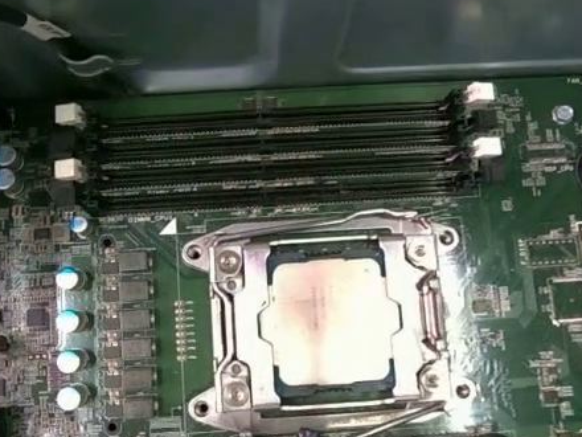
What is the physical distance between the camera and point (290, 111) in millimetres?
205

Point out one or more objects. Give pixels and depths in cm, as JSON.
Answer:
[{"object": "motherboard", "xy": [574, 293], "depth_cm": 20.3}]

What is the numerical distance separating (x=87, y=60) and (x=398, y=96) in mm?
117

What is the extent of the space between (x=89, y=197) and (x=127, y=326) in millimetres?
47

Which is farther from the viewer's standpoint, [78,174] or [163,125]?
[163,125]

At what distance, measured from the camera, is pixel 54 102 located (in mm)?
202

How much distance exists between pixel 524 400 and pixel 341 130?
0.121m

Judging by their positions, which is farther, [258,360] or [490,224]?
[490,224]

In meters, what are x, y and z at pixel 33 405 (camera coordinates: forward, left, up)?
(0.177, 0.092, -0.067)

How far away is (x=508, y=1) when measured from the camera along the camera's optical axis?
17.3 cm

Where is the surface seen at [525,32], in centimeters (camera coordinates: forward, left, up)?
(19.2, -8.1, 6.4)

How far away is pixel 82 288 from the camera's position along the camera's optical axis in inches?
7.35

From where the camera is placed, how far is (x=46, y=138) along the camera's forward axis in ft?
0.650

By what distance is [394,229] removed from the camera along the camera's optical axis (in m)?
0.198

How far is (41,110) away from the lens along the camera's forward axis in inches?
7.91

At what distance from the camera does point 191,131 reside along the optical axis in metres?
0.202

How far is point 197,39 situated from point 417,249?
107 millimetres
